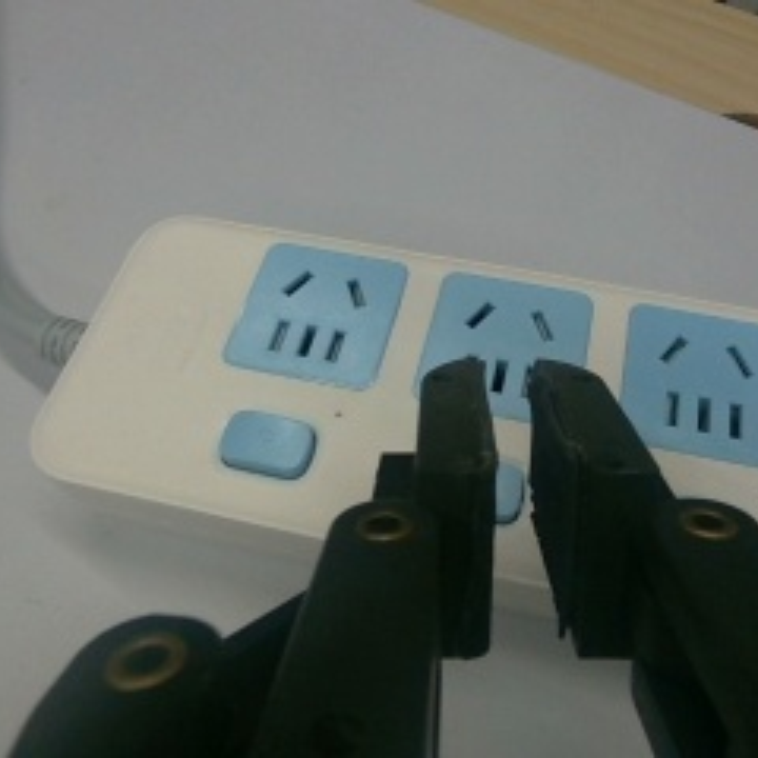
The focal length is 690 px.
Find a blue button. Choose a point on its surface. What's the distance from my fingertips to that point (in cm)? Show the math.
Where the fingertips would meet: at (501, 418), depth ≈ 11.2 cm
Blue button: at (270, 440), depth ≈ 13.5 cm
Forward = object depth − fingertip depth = 13.5 − 11.2 = 2.3 cm
Right of the fingertips ≈ -4.4 cm
Down from the fingertips ≈ 0.6 cm
Distance = √(forward² + right² + down²) = √(2.3² + (-4.4)² + 0.6²) = 5.0 cm
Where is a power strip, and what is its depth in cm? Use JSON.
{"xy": [232, 402], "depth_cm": 14.1}
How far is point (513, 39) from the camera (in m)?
0.250
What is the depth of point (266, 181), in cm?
21.4
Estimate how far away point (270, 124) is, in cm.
22.7
